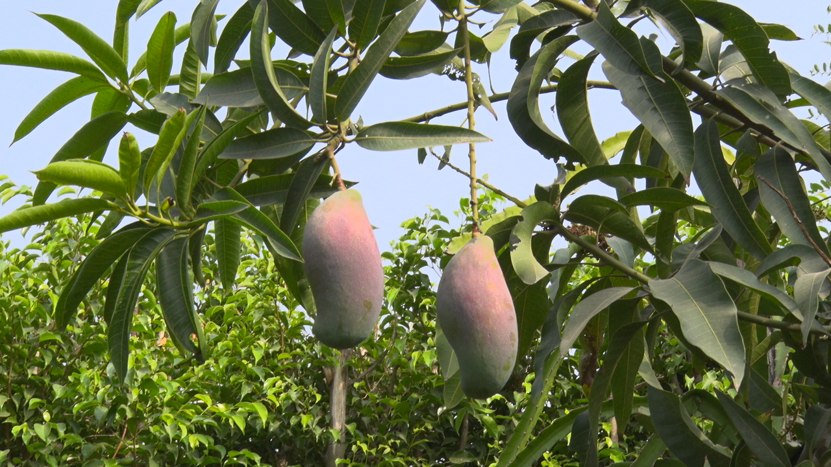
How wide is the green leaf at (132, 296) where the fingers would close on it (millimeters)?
32
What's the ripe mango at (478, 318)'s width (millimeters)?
70
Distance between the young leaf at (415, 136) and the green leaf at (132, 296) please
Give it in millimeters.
370
